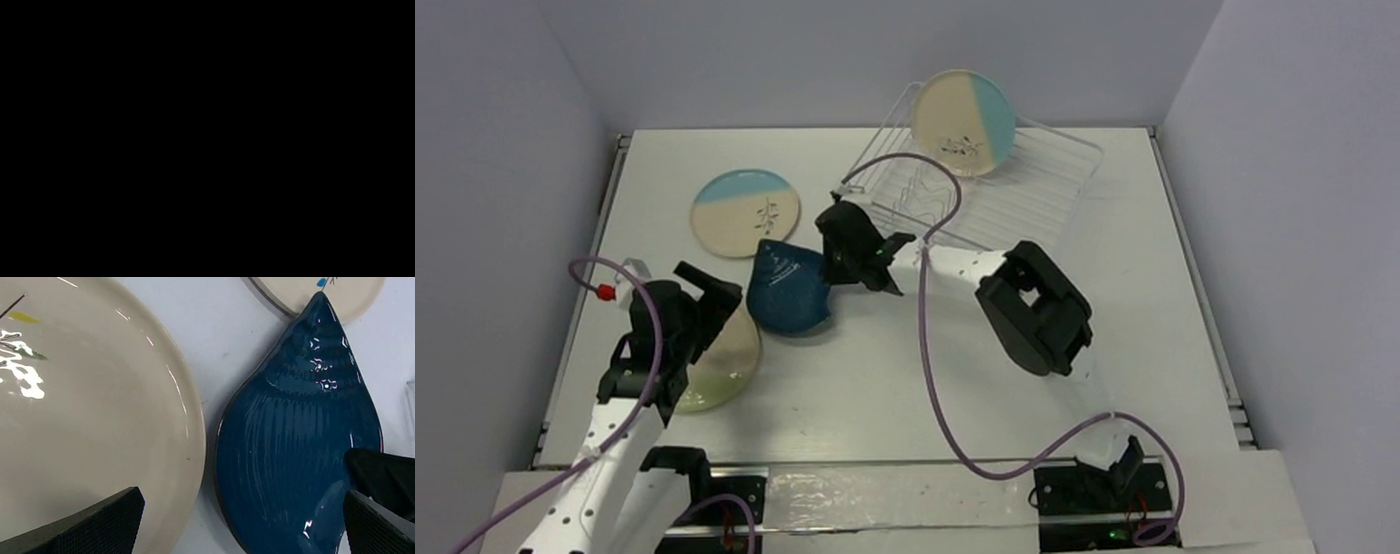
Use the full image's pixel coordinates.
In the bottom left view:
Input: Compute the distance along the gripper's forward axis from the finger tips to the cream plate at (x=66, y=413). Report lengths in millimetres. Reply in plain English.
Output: Measured along the approach axis, the fingertips are short of the cream plate at (x=66, y=413) by 54 millimetres.
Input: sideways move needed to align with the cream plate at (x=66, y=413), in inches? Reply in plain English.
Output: The sideways correction needed to align the end effector with the cream plate at (x=66, y=413) is 3.8 inches to the left.
